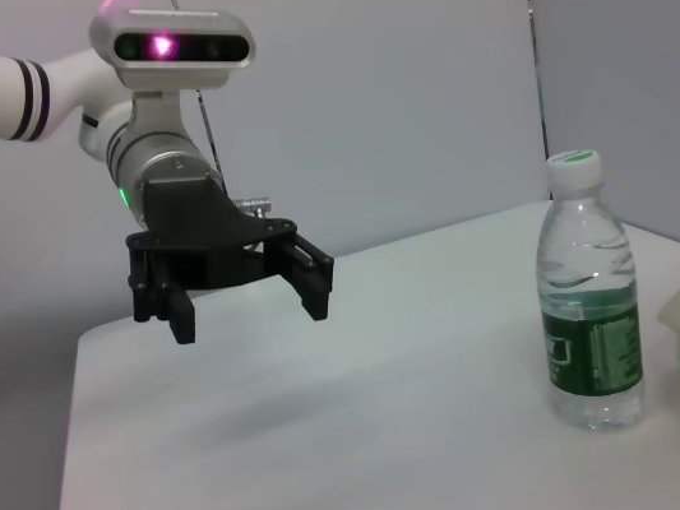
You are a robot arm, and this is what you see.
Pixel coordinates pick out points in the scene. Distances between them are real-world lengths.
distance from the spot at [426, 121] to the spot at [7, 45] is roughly 456 mm
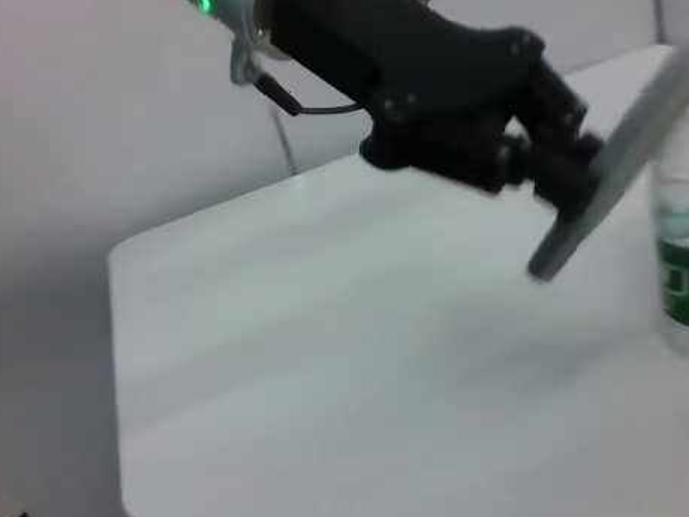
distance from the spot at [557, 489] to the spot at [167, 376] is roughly 309 mm
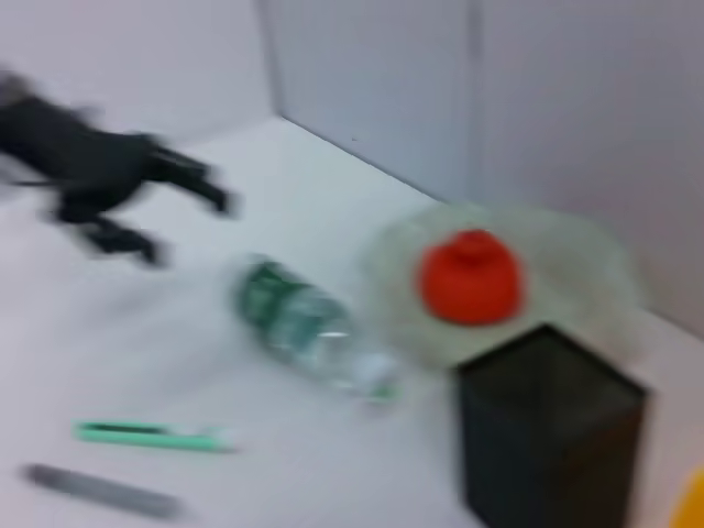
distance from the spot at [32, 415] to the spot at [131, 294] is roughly 154 mm
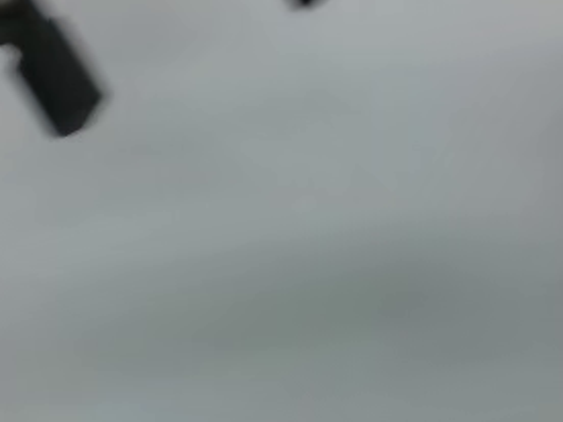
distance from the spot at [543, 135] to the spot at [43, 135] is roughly 201 mm
